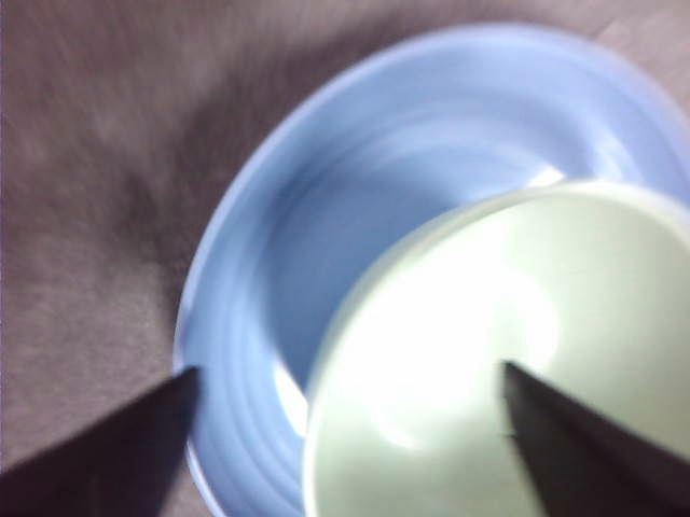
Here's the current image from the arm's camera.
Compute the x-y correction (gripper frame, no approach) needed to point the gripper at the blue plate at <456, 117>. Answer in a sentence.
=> The sideways and vertical offset from the gripper's axis to the blue plate at <456, 117> is 3.4 cm right and 5.8 cm up.
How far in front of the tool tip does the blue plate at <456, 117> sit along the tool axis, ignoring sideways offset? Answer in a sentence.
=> In the pointing direction, the distance still to close between the jaws and the blue plate at <456, 117> is 6.9 cm.
